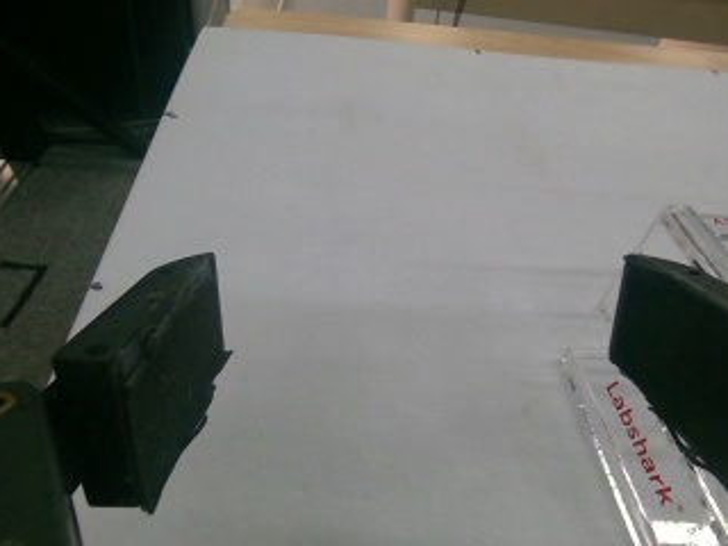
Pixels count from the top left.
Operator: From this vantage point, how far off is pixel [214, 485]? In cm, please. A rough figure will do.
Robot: 14 cm.
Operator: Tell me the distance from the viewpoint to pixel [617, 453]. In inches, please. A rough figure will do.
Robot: 6 in.
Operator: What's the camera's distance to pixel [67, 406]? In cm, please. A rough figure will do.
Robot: 6 cm.
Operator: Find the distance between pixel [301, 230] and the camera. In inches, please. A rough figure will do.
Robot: 8 in.
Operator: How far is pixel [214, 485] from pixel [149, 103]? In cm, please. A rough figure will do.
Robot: 137 cm.
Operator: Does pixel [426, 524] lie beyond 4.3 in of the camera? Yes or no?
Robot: Yes.
